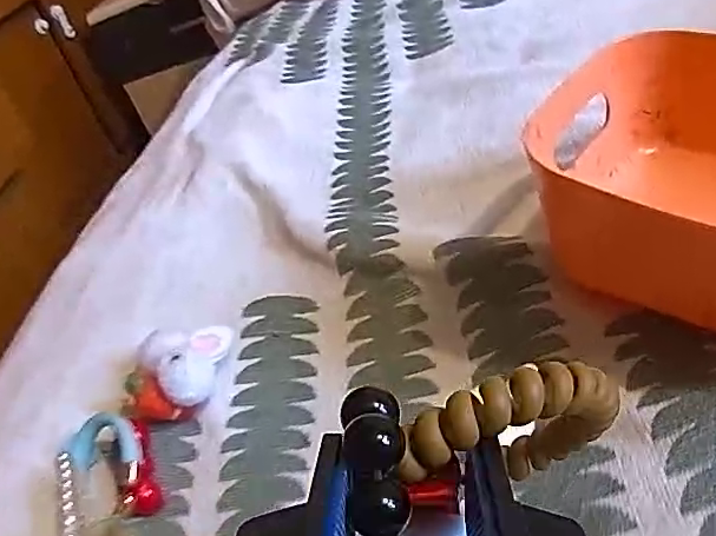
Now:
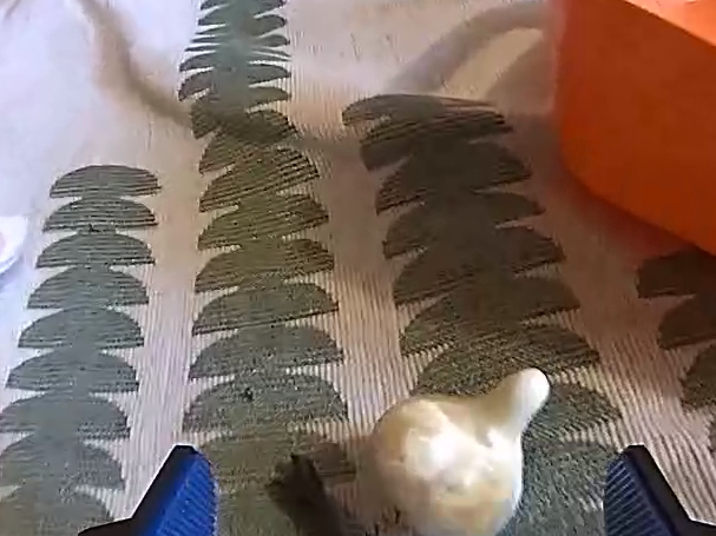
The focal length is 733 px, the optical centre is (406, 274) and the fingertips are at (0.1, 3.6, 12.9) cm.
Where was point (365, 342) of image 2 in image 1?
[452, 383]
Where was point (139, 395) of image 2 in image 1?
[316, 426]
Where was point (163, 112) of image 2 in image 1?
[315, 260]
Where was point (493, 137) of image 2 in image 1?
[523, 258]
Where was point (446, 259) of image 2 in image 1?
[496, 333]
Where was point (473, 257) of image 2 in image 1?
[511, 329]
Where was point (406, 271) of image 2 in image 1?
[474, 342]
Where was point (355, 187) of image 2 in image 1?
[443, 297]
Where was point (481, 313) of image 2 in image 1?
[517, 359]
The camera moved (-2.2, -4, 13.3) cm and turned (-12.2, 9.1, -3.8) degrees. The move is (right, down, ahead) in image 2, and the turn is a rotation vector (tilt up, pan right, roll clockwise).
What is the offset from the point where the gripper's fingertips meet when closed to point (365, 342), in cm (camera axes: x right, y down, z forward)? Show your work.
In image 1: (452, 383)
Lens distortion: small
Without the rotation = (452, 383) rotated by (12.2, -9.1, 3.8) degrees = (333, 225)
Shift in y = 225 − 342 = -117 px
Pixels from centre = 225 − 274 = -49 px
Depth = (focal length × move down − pixels from centre × move ahead) / shift = (733 × (-4) − (-49) × 13.3) / (-117) = (-2932 − (-651.7)) / (-117) = -2280.3 / (-117) = 19.5 cm
Right of the camera = (x − centre x) × depth / focal length = (365 − 406) × 19.5 / 733 = -1.1 cm
Down from the camera = (y − centre y) × depth / focal length = (342 − 274) × 19.5 / 733 = 1.8 cm
Offset = (right, down, depth) − fingertips = (-1.1, 1.8, 19.5) − (0.1, 3.6, 12.9) = (-1.2, -1.8, 6.6) cm
Between the fingers? no
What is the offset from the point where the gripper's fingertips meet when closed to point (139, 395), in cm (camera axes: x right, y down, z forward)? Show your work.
In image 1: (316, 426)
Lens distortion: large, but it mostly cancels out here
Without the rotation = (316, 426) rotated by (12.2, -9.1, 3.8) degrees = (192, 260)
Shift in y = 260 − 395 = -135 px
Pixels from centre = 260 − 274 = -14 px
Depth = (focal length × move down − pixels from centre × move ahead) / shift = (733 × (-4) − (-14) × 13.3) / (-135) = (-2932 − (-186.2)) / (-135) = -2745.8 / (-135) = 20.3 cm
Right of the camera ≈ -7.8 cm
Down from the camera ≈ 3.6 cm
Offset = (right, down, depth) − fingertips = (-7.8, 3.6, 20.3) − (0.1, 3.6, 12.9) = (-7.9, 0.0, 7.4) cm
Between the fingers? no
